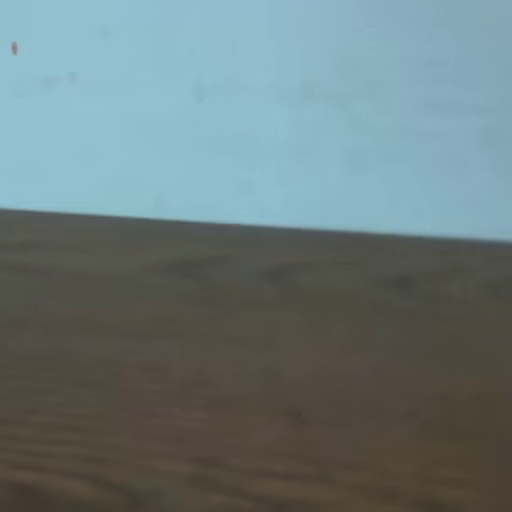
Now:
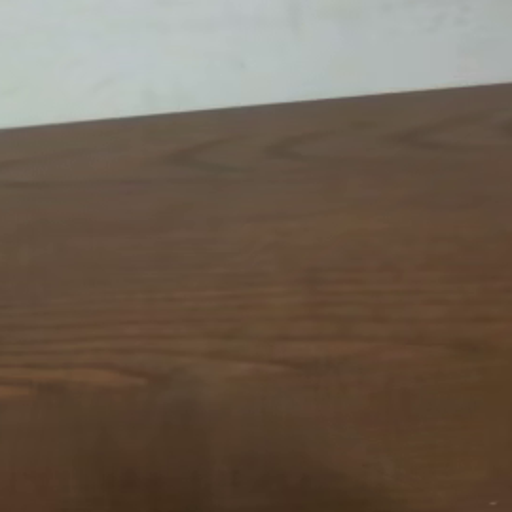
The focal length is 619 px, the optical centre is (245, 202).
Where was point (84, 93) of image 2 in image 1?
[99, 189]
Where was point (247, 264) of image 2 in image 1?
[233, 389]
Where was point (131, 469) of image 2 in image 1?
out of view
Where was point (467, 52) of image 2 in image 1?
[463, 206]
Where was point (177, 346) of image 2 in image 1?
[156, 465]
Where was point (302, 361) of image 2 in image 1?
[276, 500]
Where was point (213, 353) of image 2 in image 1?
[190, 478]
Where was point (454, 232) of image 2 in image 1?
[434, 386]
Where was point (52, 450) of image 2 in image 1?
out of view
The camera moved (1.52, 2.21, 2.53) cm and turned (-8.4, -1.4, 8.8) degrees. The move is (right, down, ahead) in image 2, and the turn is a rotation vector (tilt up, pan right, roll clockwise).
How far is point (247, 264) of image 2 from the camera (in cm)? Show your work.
Match in image 1: (233, 389)
Lens distortion: small
Without the rotation = (233, 389) rotated by (8.4, 1.4, -8.8) degrees = (269, 292)
Shift in y = 292 − 264 = 28 px
Pixels from centre = 292 − 202 = 90 px
Depth = (focal length × move down − pixels from centre × move ahead) ÷ shift = (619 × 2.21 − 90 × 2.53) ÷ 28 = (1367.99 − 227.7) ÷ 28 = 1140.29 ÷ 28 = 40.7 cm
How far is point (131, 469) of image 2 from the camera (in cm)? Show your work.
Match in image 1: out of view, so can't triangulate
Estimated depth ≈ 27.7 cm
